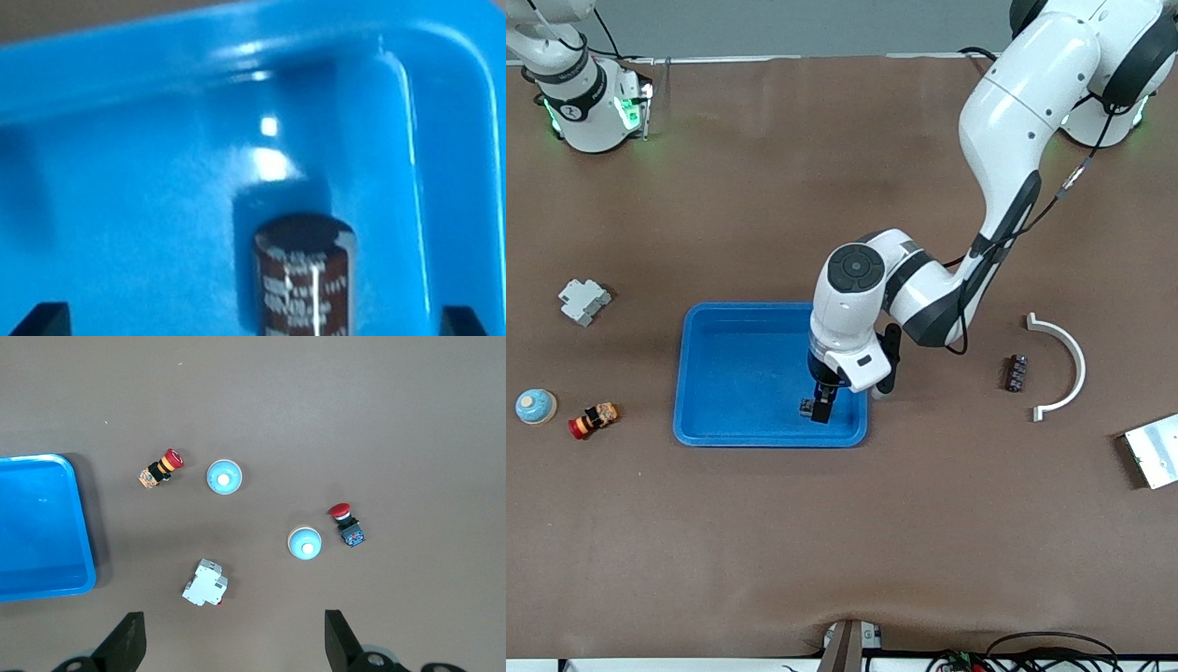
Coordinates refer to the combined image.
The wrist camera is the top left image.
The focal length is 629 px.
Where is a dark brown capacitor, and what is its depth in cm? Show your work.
Position in the image: (306, 312)
Opposite edges: (257, 308), (351, 308)
Size in pixels = 351 - 257 = 94 px
Physical size ≈ 2.6 cm
Distance from the camera = focal length × physical size / size in pixels = 629 × 2.6 / 94 = 17.4 cm
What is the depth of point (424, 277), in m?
0.209
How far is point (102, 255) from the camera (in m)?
0.182
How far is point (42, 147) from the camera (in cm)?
17.0
